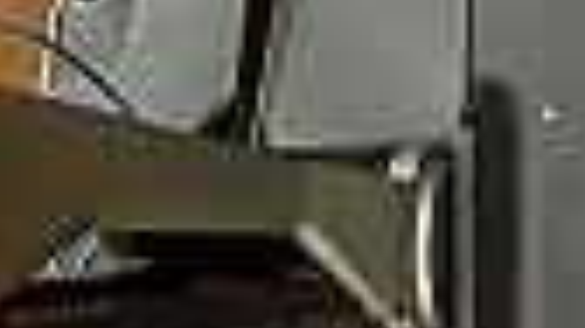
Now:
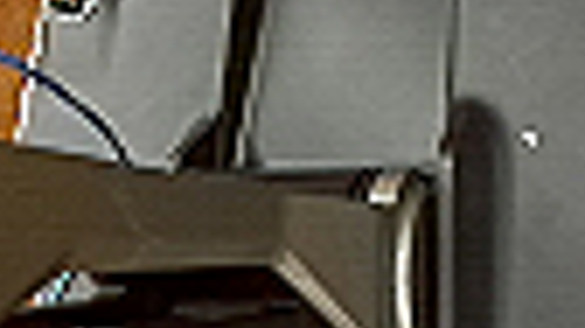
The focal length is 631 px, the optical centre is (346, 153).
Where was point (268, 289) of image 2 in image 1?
[289, 263]
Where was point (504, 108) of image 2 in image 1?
[524, 86]
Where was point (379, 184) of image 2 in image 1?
[400, 157]
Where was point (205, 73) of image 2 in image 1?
[219, 56]
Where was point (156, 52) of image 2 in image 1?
[171, 36]
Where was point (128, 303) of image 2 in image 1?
[150, 276]
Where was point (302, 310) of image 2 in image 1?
[324, 282]
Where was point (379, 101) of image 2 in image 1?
[395, 82]
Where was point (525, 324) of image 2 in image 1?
[546, 302]
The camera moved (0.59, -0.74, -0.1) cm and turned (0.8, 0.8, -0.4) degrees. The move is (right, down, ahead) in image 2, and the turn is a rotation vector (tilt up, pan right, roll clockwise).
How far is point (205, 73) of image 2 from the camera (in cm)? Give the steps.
Match in image 1: (219, 56)
Lens distortion: small
Corrected for the turn = (219, 56) rotated by (-0.8, -0.8, 0.4) degrees = (211, 64)
Parallax in y = 64 - 73 = -9 px, too small to triangulate
Depth by eye ≈ 51.4 cm
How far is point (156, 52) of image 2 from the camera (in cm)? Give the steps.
Match in image 1: (171, 36)
Lens distortion: small
Corrected for the turn = (171, 36) rotated by (-0.8, -0.8, 0.4) degrees = (163, 43)
Parallax in y = 43 - 52 = -9 px, too small to triangulate
Depth by eye ≈ 54.1 cm
